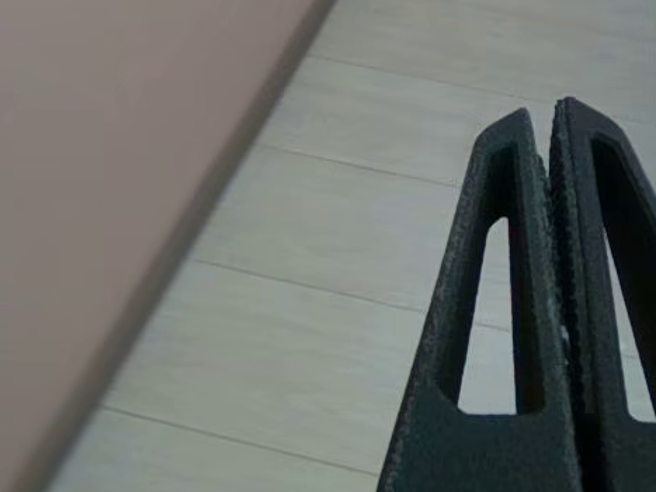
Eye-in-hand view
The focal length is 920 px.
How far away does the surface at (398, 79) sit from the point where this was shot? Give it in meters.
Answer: 1.244 m
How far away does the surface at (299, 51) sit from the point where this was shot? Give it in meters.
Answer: 1.266 m
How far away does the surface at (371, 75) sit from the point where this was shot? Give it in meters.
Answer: 1.254 m
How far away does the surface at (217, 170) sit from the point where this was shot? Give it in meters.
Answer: 1.090 m
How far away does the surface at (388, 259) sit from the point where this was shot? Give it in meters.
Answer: 1.035 m
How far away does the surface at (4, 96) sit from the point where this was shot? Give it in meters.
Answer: 0.685 m
